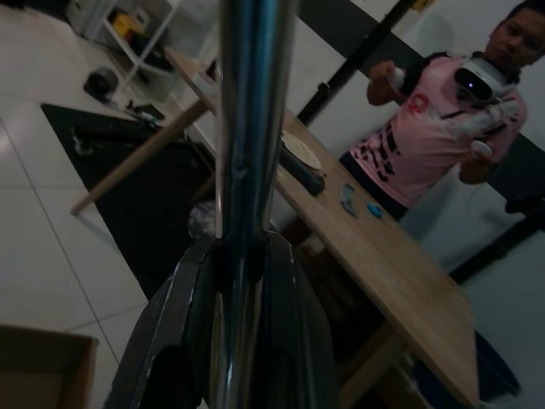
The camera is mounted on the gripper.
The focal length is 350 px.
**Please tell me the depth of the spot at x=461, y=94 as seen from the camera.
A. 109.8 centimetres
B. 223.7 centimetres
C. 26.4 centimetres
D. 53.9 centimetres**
A

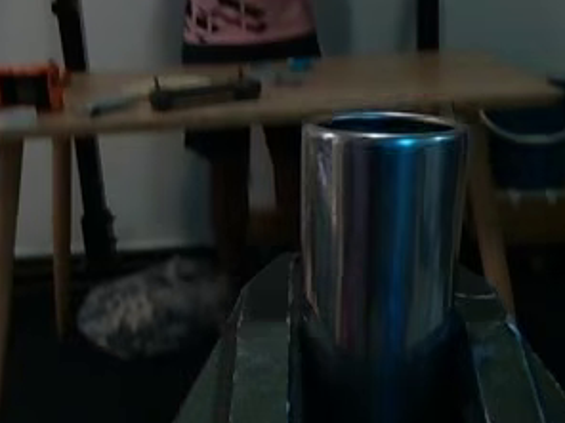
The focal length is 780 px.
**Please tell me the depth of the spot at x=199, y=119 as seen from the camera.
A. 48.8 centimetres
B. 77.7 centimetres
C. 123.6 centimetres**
C

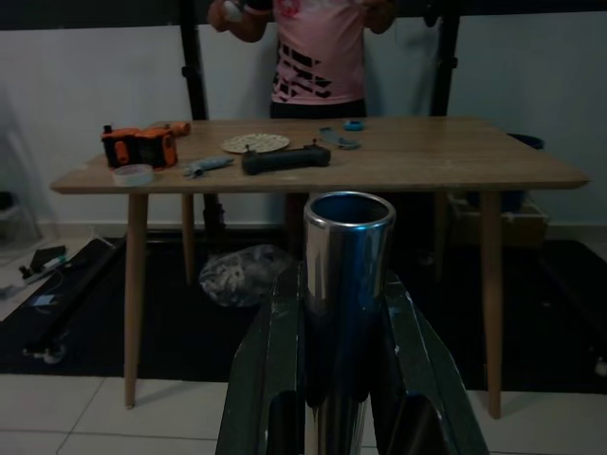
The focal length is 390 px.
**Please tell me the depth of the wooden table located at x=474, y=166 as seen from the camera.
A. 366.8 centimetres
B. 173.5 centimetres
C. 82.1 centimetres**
C

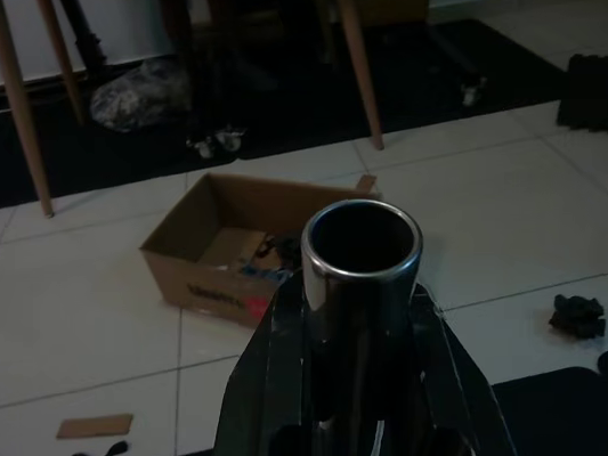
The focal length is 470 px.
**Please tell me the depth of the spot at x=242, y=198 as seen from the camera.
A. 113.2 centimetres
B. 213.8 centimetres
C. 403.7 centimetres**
A

